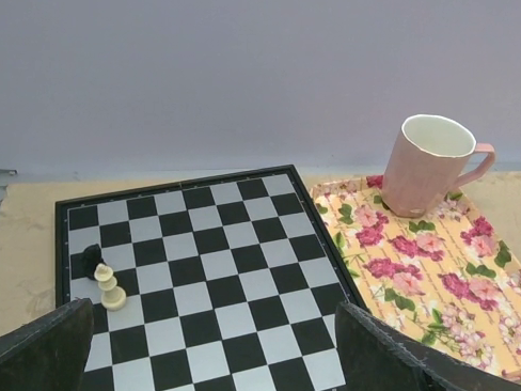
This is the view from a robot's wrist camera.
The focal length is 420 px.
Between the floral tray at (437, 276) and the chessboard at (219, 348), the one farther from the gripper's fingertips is the floral tray.
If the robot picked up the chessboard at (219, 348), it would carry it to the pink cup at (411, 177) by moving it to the right in the frame.
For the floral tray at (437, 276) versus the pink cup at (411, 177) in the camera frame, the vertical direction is down.
